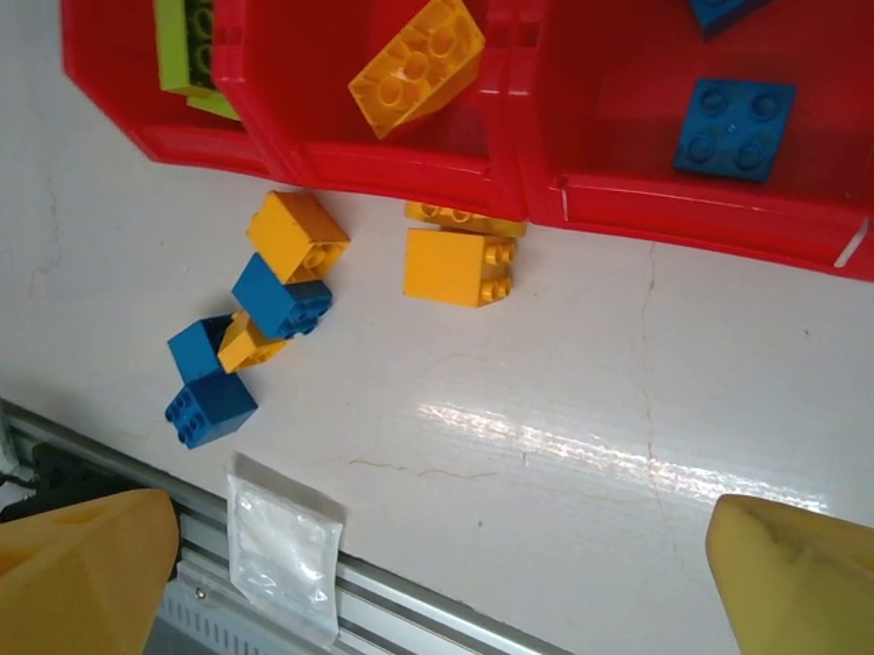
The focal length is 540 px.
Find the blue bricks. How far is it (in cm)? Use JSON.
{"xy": [738, 126], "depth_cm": 18.7}
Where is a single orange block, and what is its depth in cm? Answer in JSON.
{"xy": [458, 266], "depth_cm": 23.5}
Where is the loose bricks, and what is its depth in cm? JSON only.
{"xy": [280, 295], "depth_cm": 28.7}
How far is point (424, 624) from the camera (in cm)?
31.9
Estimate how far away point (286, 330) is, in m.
0.295
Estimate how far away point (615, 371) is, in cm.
24.1
